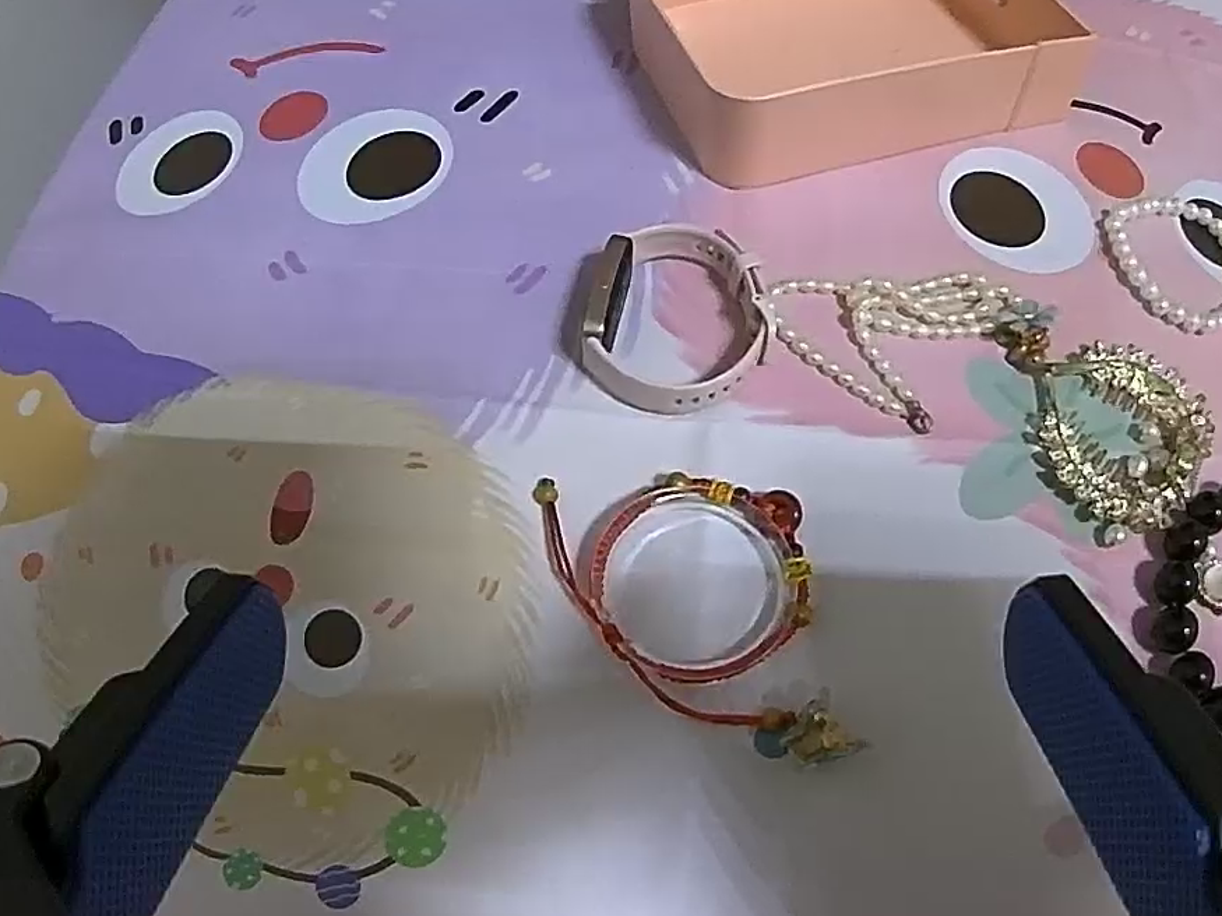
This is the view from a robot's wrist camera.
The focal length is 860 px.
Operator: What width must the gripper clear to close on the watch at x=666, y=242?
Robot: about 6.3 centimetres
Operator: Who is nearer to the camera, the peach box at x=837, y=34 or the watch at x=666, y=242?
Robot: the watch
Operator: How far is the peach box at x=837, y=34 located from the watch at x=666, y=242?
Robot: about 16.0 centimetres
